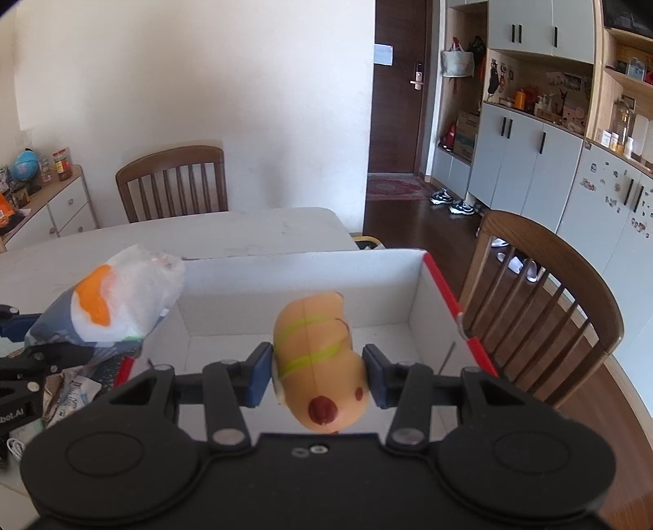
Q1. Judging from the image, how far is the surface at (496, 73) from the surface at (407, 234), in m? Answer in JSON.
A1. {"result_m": 1.54}

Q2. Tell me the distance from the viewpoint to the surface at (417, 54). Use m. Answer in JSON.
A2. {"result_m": 2.20}

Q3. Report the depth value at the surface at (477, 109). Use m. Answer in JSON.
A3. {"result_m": 2.11}

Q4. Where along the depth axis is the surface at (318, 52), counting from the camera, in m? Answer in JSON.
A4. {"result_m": 0.92}

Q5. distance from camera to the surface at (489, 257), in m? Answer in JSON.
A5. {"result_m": 1.85}

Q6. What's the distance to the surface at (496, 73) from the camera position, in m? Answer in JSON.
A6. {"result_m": 1.65}

